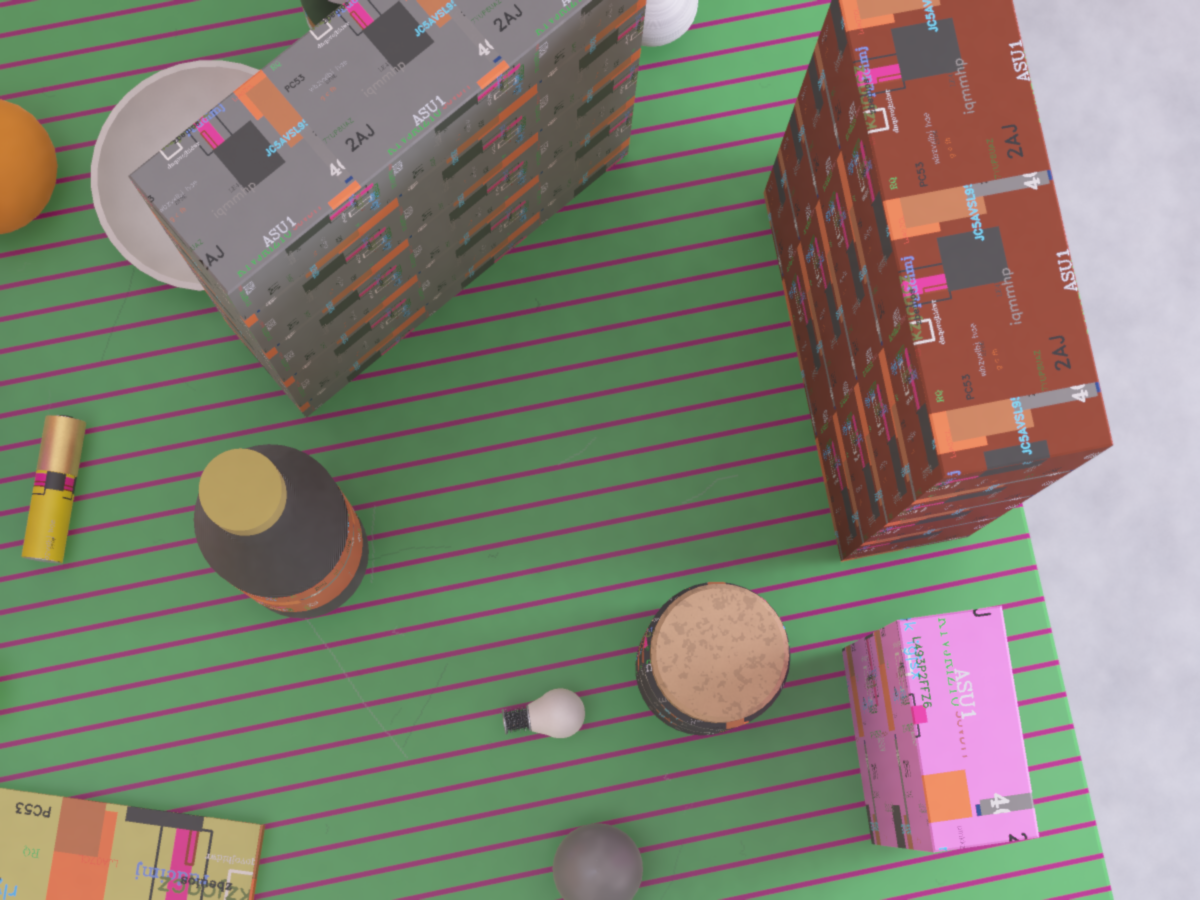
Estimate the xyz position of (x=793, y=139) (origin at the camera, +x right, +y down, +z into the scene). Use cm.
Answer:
(8.0, -12.9, 103.0)

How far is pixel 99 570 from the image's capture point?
112.6 cm

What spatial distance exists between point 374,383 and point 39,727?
0.709 feet

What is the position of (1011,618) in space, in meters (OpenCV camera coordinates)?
(0.188, 0.077, 1.131)

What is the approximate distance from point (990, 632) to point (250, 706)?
354 millimetres

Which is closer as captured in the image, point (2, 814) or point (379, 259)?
point (379, 259)

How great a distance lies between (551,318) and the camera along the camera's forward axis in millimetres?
1146

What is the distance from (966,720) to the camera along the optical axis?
942 mm

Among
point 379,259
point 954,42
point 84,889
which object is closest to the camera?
point 954,42

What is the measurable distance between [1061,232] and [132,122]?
476 millimetres

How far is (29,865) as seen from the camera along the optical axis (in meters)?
1.096

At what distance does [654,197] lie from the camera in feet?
3.790

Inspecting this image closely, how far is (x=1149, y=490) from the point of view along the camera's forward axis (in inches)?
75.26

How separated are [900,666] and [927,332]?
16.5 cm

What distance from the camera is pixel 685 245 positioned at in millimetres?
1152

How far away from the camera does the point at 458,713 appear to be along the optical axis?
112.0 cm

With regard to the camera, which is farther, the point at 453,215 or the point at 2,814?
the point at 2,814
